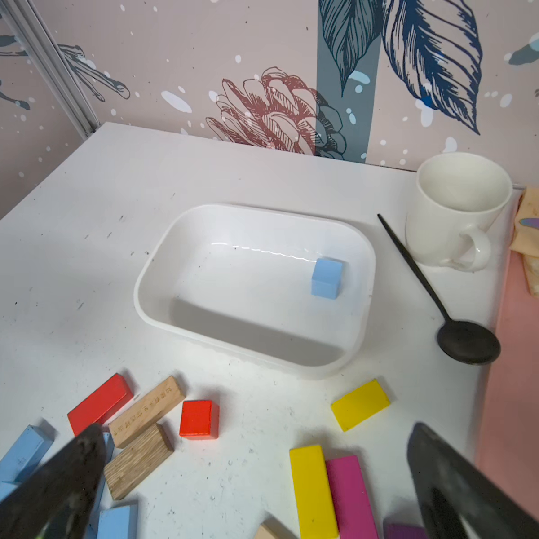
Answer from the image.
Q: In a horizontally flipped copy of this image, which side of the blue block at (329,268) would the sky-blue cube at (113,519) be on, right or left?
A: right
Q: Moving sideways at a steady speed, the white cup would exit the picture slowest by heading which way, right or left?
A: left
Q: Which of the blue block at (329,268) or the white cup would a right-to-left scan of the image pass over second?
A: the blue block
